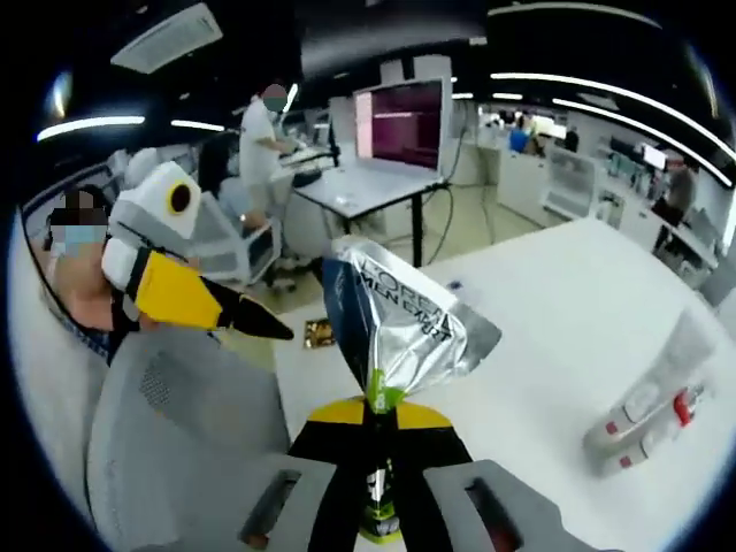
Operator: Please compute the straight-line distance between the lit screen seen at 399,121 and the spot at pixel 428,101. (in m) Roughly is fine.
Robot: Between the lit screen seen at 399,121 and the spot at pixel 428,101, the distance is 0.11 m.
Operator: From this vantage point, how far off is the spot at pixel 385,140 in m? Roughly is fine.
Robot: The spot at pixel 385,140 lies at roughly 0.57 m from the camera.
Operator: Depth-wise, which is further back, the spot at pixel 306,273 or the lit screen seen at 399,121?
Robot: Of the spot at pixel 306,273 and the lit screen seen at 399,121, the one sitting further away is the spot at pixel 306,273.
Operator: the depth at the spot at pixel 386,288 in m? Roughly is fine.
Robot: In camera coordinates, the spot at pixel 386,288 has a depth of 0.11 m.
